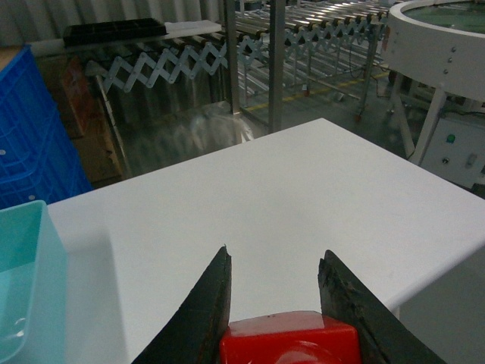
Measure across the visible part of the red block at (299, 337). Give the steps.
Actual size ≈ 3.2 cm
Edges: (223, 337), (357, 337)
Size in the image = 357 - 223 = 134 px
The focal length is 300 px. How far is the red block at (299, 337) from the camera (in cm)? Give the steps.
Depth = focal length · actual size / size in the image = 300 · 3.2 / 134 = 7.2 cm
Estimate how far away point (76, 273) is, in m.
0.454
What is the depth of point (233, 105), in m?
1.549
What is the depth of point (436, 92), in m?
1.421
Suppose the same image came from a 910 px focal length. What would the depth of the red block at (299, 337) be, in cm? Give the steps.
Depth = focal length · actual size / size in the image = 910 · 3.2 / 134 = 21.7 cm
